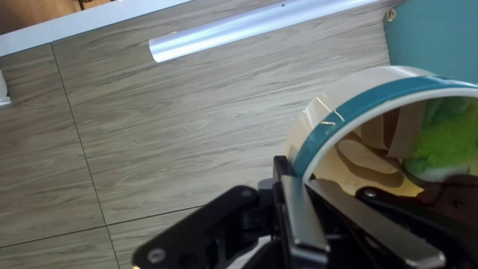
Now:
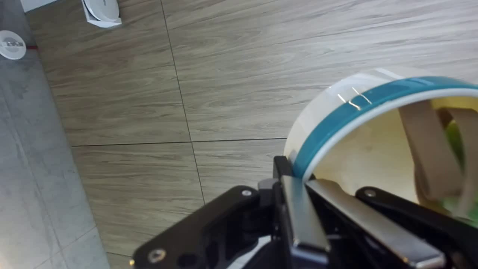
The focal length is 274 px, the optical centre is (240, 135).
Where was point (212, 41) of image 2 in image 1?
[123, 114]
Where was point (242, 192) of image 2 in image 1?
on the gripper
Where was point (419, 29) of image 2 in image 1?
[310, 92]
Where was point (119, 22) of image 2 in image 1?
[8, 101]
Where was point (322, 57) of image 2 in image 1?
[235, 121]
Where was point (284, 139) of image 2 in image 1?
hidden
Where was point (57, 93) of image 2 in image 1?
out of view
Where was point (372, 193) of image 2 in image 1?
on the gripper
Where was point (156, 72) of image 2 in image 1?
[58, 152]
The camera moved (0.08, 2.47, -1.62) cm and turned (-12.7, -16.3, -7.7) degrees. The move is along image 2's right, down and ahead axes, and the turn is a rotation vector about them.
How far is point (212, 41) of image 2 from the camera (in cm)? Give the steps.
In image 1: (123, 114)
Lens distortion: small
Without the rotation = (123, 114) rotated by (12.7, 16.3, 7.7) degrees = (212, 44)
Shift in y = 44 - 41 = 3 px, too small to triangulate
Depth by eye ≈ 155.3 cm
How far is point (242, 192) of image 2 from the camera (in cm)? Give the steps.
In image 1: it moves with the camera, so can't triangulate
Depth by eye ≈ 11.3 cm
